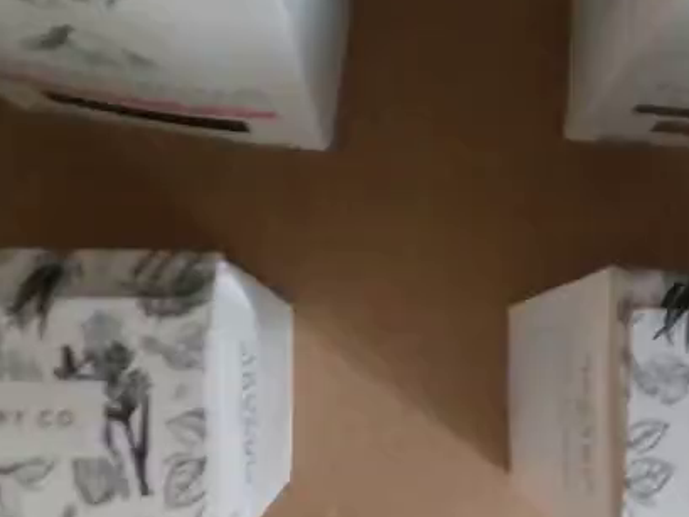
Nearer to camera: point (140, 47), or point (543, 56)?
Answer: point (140, 47)
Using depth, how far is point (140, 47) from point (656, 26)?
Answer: About 13.5cm, straight-line.
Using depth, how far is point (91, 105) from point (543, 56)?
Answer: It's about 17.0cm.
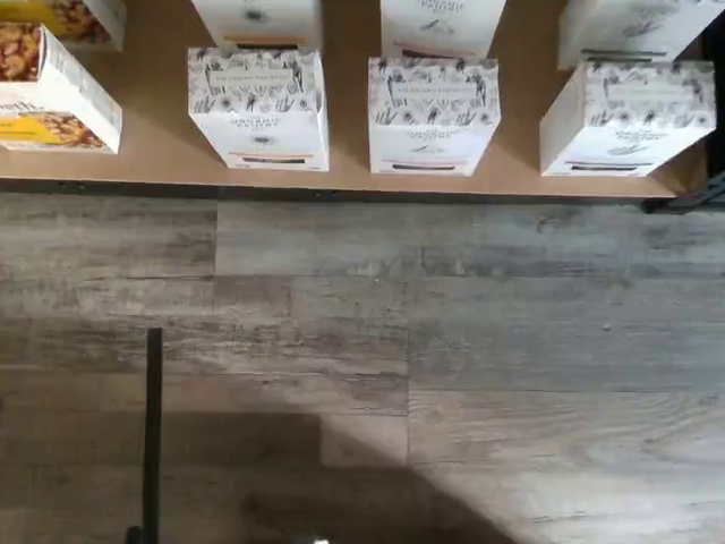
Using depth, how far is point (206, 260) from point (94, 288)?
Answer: About 14.4cm, straight-line.
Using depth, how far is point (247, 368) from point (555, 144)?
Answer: It's about 45.1cm.
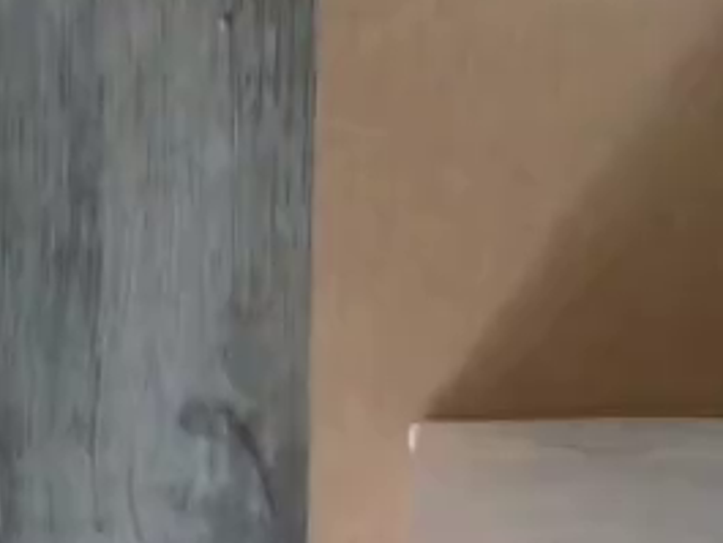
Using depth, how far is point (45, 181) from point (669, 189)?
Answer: About 14.2cm, straight-line.
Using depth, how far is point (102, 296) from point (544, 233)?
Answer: It's about 11.7cm.
